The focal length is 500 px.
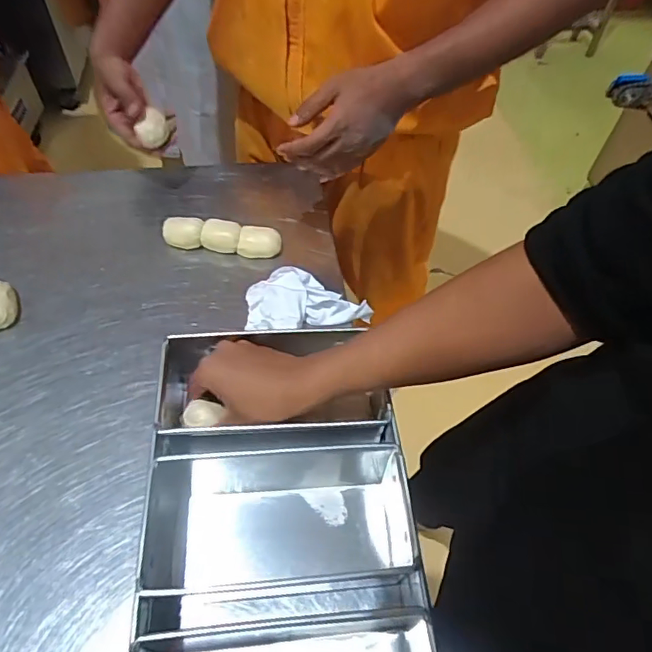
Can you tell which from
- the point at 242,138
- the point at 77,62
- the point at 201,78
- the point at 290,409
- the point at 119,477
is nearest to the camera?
the point at 290,409

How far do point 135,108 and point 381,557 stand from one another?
0.619m

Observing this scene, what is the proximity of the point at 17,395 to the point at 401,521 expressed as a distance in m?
0.427

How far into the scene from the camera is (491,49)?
57.0 cm

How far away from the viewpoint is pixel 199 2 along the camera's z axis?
38.25 inches

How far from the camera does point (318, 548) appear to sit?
0.466 m

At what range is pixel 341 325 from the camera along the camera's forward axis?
2.030 ft

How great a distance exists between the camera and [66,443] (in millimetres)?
520

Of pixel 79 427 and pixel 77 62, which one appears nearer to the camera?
pixel 79 427

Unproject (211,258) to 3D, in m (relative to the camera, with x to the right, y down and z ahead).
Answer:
(-0.154, -0.091, 0.680)

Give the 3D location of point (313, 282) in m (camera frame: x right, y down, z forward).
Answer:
(-0.016, -0.056, 0.646)

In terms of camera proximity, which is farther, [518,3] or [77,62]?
[77,62]

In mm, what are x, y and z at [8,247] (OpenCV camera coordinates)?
(-423, -105, 670)

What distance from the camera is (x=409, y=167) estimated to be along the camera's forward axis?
0.793 meters

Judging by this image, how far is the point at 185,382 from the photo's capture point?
0.555 meters

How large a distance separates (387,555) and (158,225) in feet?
1.696

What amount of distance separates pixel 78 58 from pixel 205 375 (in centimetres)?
236.0

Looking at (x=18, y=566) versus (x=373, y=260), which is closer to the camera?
(x=18, y=566)

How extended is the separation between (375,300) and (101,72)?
0.630 meters

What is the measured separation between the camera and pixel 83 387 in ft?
1.818

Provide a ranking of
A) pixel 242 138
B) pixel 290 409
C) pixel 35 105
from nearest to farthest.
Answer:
pixel 290 409, pixel 242 138, pixel 35 105

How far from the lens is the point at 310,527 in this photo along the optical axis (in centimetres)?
47.6

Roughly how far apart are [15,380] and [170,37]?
80.5 centimetres
